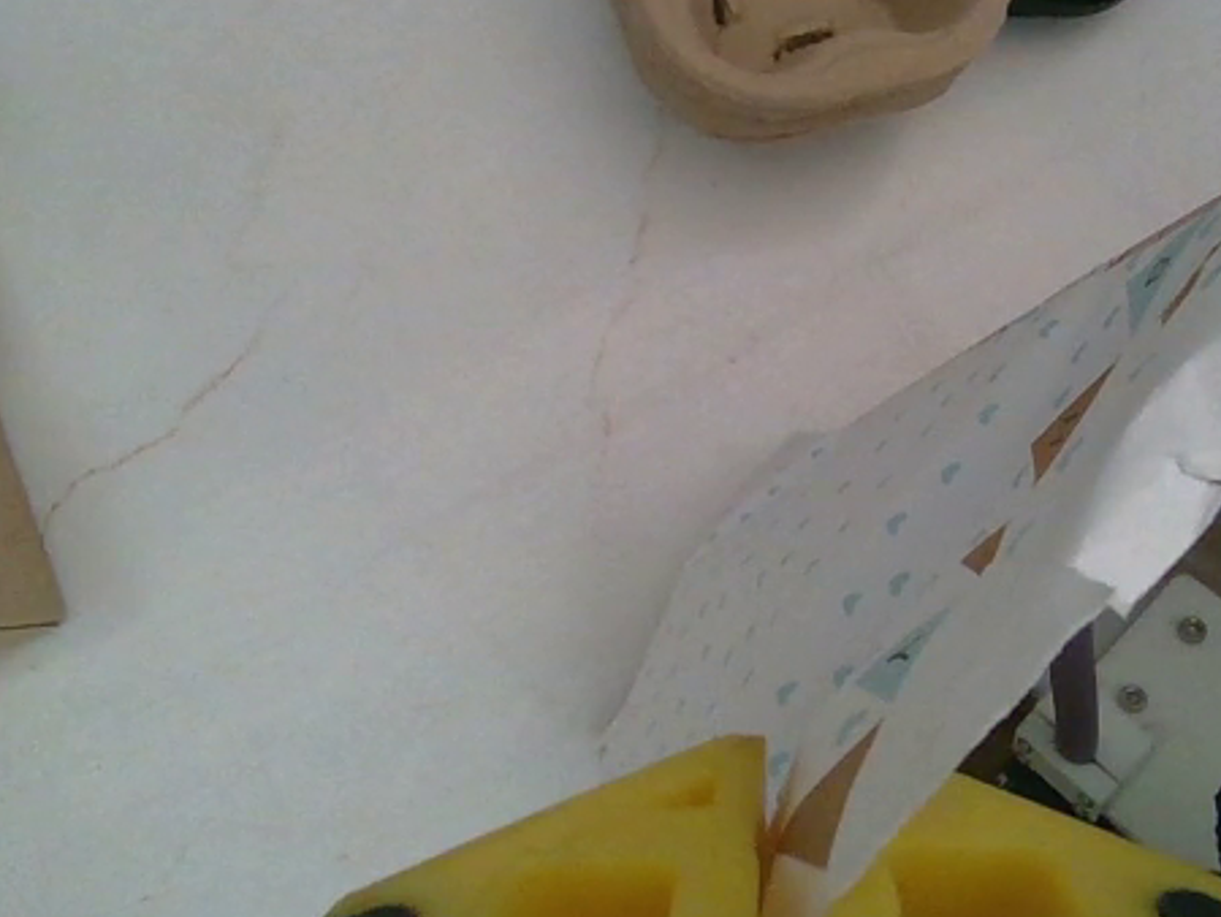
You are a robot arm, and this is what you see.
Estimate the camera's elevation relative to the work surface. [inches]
It's 13.0 in up.
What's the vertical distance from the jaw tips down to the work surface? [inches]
I'd estimate 9.2 in.
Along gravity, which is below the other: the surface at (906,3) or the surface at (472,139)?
It's the surface at (472,139).
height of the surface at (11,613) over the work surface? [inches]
It's 1.0 in up.
